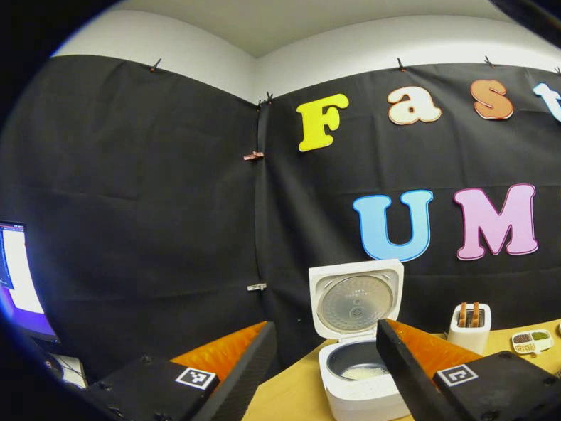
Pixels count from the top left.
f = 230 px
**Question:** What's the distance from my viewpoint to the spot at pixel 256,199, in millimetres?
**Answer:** Roughly 1187 mm

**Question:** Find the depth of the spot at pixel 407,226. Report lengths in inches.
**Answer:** Roughly 30.7 in

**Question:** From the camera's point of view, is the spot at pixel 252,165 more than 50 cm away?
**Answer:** Yep

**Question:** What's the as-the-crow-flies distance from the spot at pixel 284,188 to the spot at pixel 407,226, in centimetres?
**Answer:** Roughly 61.2 cm

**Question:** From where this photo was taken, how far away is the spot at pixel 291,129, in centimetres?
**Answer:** Roughly 113.6 cm

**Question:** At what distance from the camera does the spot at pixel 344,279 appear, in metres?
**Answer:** Roughly 0.502 m

